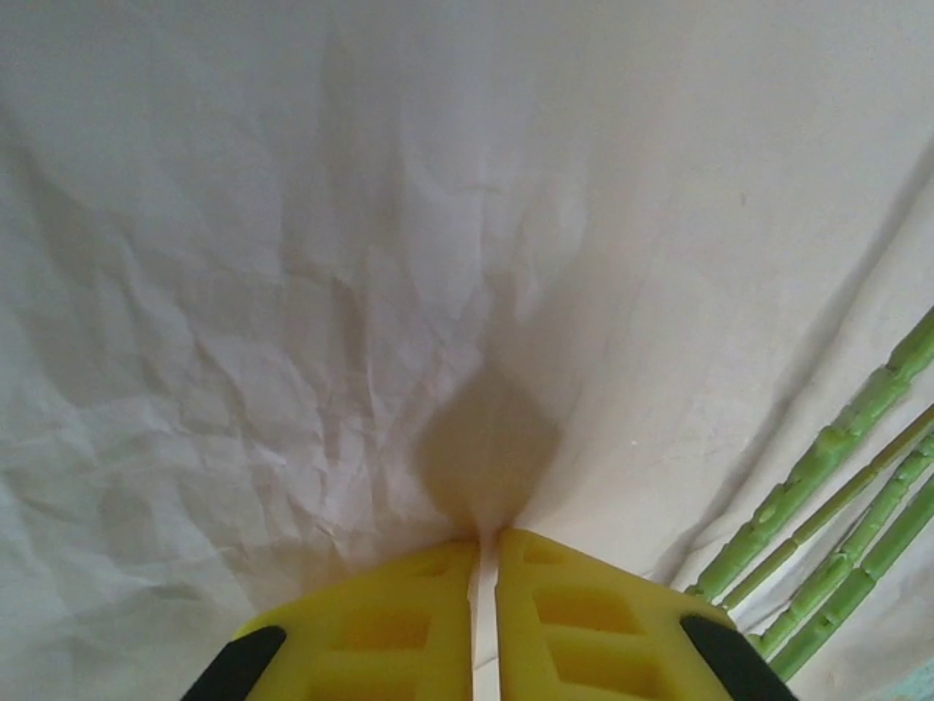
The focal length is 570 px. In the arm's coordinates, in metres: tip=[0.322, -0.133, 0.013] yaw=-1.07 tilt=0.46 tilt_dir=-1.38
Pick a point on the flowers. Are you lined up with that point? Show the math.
Flowers: at (812, 466)
Where the gripper would land: (482, 559)
Gap right in the image ≈ 0.082 m
Gap up in the image ≈ -0.014 m, after correcting for the viewing angle (in raw pixels, the point is above the landing spot)
Image right, in the arm's axes = (cos(yaw), sin(yaw)) = (cos(-1.07), sin(-1.07)) = (0.480, -0.877)
Image up, in the arm's axes = (-sin(yaw), cos(yaw)) = (0.877, 0.480)
Move = gap right × image right + gap up × image up = 0.082 × (0.480, -0.877) + (-0.014) × (0.877, 0.480) = (0.027, -0.079) m
New position = tip + move = (0.322, -0.133) + (0.027, -0.079) = (0.349, -0.212) m
Distance to move = √(0.027² + (-0.079)²) = 0.083 m
Lined up (within 0.02 m)? 0.083 ≥ 0.02, so no
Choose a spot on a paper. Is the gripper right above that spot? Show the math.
Paper: at (438, 292)
Where the gripper would land: (482, 559)
Gap right in the image ≈ -0.005 m
Gap up in the image ≈ 0.051 m
Image right, in the arm's axes = (cos(yaw), sin(yaw)) = (cos(-1.07), sin(-1.07)) = (0.480, -0.877)
Image up, in the arm's axes = (-sin(yaw), cos(yaw)) = (0.877, 0.480)
Move = gap right × image right + gap up × image up = -0.005 × (0.480, -0.877) + 0.051 × (0.877, 0.480) = (0.042, 0.029) m
New position = tip + move = (0.322, -0.133) + (0.042, 0.029) = (0.364, -0.104) m
Distance to move = √(0.042² + 0.029²) = 0.051 m
Lined up (within 0.02 m)? 0.051 ≥ 0.02, so no
